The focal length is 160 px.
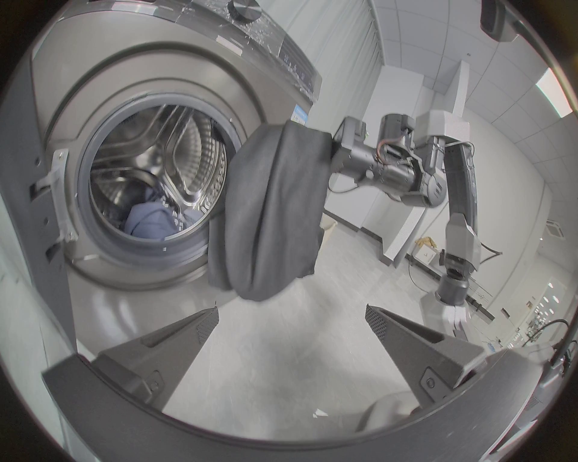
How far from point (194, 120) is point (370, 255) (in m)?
2.004

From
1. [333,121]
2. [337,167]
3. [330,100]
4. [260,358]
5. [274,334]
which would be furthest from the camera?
[333,121]

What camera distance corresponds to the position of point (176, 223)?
466mm

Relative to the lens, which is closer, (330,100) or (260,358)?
(260,358)

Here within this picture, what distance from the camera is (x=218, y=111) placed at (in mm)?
209

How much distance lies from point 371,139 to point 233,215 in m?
2.616

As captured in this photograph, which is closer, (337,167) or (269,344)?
(337,167)

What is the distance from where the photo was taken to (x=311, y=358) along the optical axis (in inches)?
19.18

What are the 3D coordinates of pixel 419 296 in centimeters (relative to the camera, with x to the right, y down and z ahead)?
(137.4, 70.3, 126.7)

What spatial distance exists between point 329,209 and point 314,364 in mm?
2326

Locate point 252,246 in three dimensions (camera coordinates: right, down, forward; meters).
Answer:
(-0.049, 0.022, 0.205)

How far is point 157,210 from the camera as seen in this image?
31.2cm

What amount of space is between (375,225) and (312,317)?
223.3 cm

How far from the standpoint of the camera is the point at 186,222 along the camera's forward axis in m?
0.508

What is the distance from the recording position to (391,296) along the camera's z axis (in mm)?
1092

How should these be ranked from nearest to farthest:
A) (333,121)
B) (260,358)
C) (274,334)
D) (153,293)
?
(153,293)
(260,358)
(274,334)
(333,121)

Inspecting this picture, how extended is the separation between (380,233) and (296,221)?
266.0cm

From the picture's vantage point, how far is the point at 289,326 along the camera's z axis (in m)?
0.594

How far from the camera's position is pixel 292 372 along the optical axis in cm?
41.6

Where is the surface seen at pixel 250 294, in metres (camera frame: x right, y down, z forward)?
(-0.057, 0.096, 0.218)

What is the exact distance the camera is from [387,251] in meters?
1.623

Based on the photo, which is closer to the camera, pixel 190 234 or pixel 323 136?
pixel 323 136

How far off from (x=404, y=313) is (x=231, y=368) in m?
1.230
